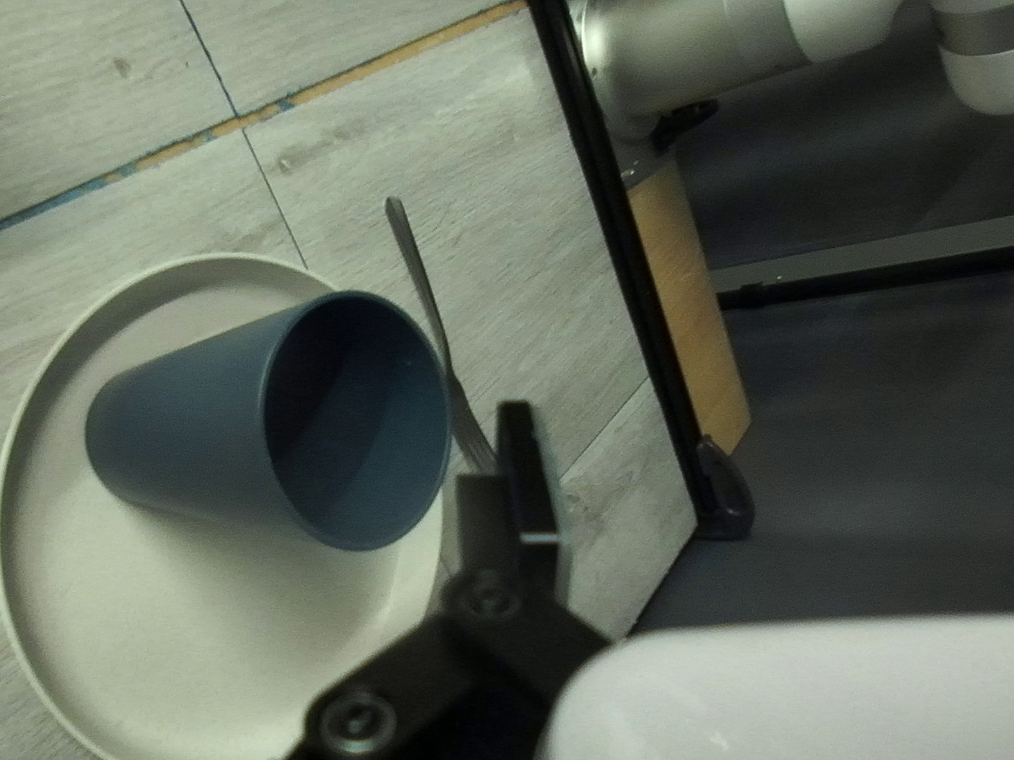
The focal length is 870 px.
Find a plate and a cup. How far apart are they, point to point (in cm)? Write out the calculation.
Plate: pixel (187, 622), depth ~ 41.0 cm
Cup: pixel (256, 445), depth ~ 26.9 cm
Gap across the image ~ 10.5 cm
Depth gap = 41.0 - 26.9 = 14.1 cm
Distance = sqrt(gap across the image**2 + depth gap**2) = sqrt(10.5**2 + 14.1**2) = 17.6 cm
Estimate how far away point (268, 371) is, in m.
0.27
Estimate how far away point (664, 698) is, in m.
0.08
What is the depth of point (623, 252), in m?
0.70
